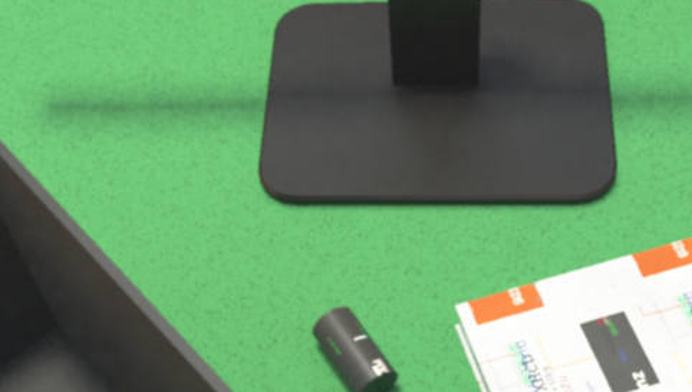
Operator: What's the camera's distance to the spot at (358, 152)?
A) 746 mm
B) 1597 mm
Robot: A
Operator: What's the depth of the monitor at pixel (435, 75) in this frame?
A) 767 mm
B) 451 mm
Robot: A
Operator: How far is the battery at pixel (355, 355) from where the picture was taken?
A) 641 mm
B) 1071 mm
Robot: A
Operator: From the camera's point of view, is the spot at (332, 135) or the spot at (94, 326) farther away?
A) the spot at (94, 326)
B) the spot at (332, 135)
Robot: B
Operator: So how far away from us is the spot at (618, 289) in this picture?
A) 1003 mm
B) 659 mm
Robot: B
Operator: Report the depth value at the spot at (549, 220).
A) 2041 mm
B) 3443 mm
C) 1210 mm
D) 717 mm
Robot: D
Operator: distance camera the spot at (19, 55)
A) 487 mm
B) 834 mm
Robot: B
